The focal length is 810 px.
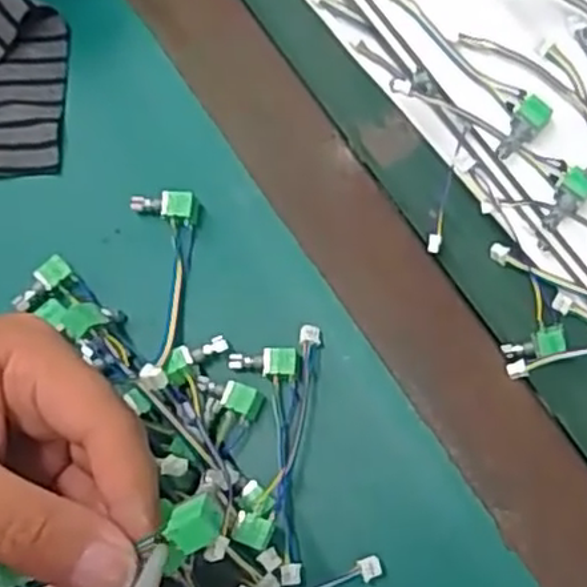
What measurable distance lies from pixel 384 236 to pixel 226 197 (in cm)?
7.3

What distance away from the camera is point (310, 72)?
1.383ft

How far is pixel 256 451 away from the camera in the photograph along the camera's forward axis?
0.337 metres

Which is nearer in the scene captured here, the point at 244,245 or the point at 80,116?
the point at 244,245

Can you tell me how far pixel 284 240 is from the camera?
0.366m

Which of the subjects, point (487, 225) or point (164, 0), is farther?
point (164, 0)

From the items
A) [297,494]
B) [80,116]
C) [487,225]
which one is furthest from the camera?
[80,116]

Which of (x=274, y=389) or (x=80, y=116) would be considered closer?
(x=274, y=389)

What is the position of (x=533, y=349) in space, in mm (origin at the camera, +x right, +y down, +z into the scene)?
(104, 24, 337)

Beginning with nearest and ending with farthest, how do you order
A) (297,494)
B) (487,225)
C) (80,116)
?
1. (297,494)
2. (487,225)
3. (80,116)

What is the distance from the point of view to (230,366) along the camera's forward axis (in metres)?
0.346

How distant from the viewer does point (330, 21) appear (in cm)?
42.1

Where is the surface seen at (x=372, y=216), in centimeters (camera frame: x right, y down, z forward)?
(3.7, -3.4, 36.9)

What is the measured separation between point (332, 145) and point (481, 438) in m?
0.152

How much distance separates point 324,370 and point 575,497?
11.7 centimetres

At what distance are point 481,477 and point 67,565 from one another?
0.529ft

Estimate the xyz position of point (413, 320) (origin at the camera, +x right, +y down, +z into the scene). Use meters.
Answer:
(0.052, 0.012, 0.345)

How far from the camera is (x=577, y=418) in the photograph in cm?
33.4

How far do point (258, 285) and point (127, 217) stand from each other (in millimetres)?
70

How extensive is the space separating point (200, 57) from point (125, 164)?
0.065 meters

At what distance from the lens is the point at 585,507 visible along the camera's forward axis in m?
0.304

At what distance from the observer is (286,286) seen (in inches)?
13.99

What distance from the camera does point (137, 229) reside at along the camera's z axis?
382 mm
